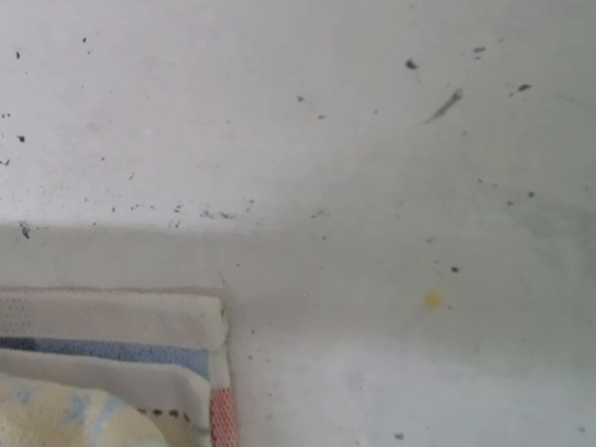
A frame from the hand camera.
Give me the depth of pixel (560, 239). 16.5 cm
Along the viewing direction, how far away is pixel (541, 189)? 16.6 cm
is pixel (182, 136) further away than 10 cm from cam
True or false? True
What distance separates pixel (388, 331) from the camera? 16.3 cm
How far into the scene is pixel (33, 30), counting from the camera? 16.6 cm
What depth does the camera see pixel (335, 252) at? 16.4 cm
